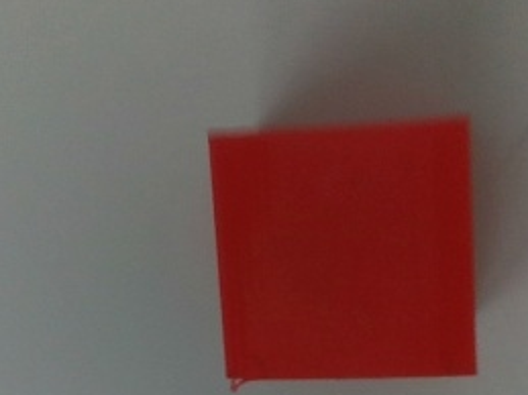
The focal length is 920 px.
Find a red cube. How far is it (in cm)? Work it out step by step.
Pixel: (343, 198)
Opposite edges: (219, 261), (471, 246)
Span in pixels = √((471 − 219)² + (261 − 246)²) = 252 px
Actual span ≈ 4.9 cm
Depth = focal length × actual span ÷ span in pixels = 920 × 4.9 ÷ 252 = 17.9 cm
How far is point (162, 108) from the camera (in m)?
0.229
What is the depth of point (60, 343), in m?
0.241
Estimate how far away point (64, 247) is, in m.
0.237
